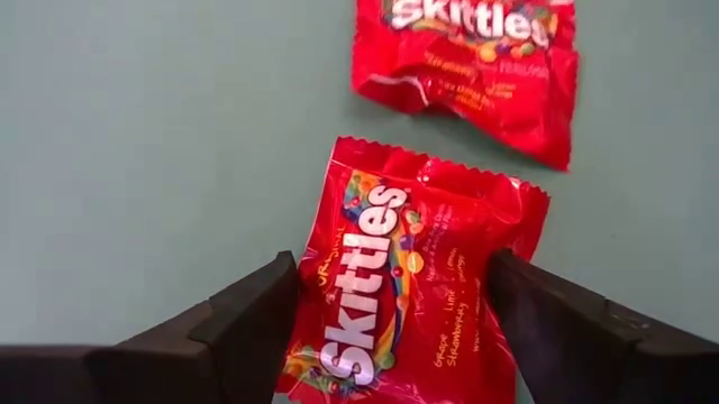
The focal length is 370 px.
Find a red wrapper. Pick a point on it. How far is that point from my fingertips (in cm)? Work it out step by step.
Where the fingertips would meet: at (396, 269), depth ≈ 11.0 cm
Red wrapper: at (398, 341), depth ≈ 9.1 cm
Forward = object depth − fingertip depth = 9.1 − 11.0 = -1.9 cm
Right of the fingertips ≈ -0.1 cm
Down from the fingertips ≈ 1.5 cm
Distance = √(forward² + right² + down²) = √((-1.9)² + (-0.1)² + 1.5²) = 2.4 cm
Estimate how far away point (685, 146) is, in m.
0.115
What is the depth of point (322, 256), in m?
0.098
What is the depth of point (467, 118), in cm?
11.5
